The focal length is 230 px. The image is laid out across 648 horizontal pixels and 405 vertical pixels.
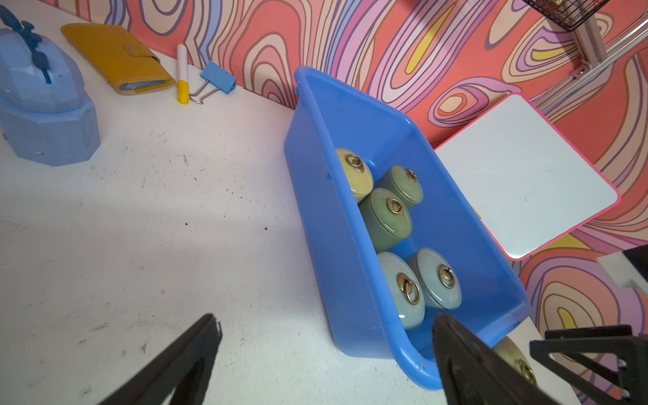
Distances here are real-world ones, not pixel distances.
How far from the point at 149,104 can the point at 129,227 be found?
18.0 centimetres

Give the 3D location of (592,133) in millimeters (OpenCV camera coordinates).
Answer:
(706, -161, 597)

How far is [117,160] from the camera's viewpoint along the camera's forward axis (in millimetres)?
251

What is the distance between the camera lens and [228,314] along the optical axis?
228mm

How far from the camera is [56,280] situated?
17.8 centimetres

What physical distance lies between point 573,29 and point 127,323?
34.81 inches

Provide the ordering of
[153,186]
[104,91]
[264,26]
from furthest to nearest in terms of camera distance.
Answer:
[264,26] → [104,91] → [153,186]

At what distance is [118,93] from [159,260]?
0.742 ft

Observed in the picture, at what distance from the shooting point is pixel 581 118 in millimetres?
616

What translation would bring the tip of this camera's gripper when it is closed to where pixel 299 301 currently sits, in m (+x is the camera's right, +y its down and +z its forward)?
(-0.032, 0.066, 0.180)

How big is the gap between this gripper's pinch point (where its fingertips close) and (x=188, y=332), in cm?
5.2

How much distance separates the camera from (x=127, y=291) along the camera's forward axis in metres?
0.198

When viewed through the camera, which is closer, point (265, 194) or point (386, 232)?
point (386, 232)

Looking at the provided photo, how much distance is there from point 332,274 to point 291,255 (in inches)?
2.74

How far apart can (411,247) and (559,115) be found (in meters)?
0.626

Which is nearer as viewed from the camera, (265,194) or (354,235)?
(354,235)

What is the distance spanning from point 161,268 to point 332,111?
33.9 cm

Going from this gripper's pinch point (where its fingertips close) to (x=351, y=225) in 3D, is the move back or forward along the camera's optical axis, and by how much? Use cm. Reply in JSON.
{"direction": "forward", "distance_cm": 11.6}

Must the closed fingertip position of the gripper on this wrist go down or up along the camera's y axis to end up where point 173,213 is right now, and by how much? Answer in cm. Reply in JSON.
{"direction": "up", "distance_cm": 3.5}

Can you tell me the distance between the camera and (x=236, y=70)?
45.6 cm

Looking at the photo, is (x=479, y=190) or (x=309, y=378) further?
(x=479, y=190)

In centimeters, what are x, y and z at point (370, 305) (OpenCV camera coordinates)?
(3.9, 8.6, 19.4)

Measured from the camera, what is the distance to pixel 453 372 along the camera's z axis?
8.3 cm

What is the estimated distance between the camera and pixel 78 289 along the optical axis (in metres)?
0.182

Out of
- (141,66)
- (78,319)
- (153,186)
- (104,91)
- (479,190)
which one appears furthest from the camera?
(479,190)

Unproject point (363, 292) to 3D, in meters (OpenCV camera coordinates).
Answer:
(0.035, 0.079, 0.204)

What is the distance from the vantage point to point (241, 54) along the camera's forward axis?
43.8 centimetres
